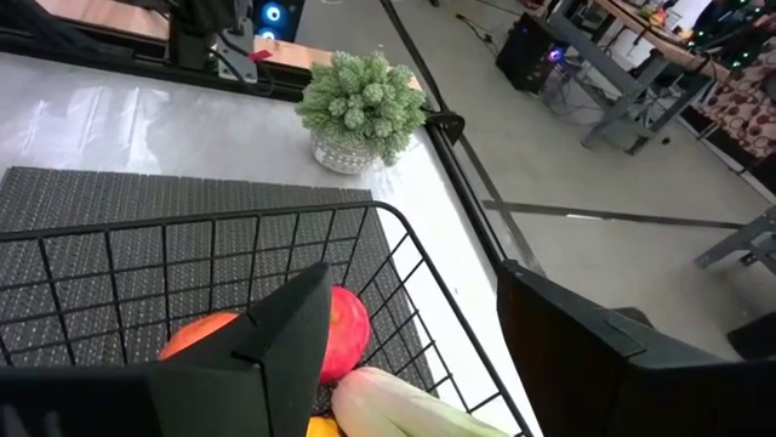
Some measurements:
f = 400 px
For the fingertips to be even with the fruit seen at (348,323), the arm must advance 150 mm.
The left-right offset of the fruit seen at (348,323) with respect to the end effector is 39 mm to the left.
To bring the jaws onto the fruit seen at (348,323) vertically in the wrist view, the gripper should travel 123 mm down.
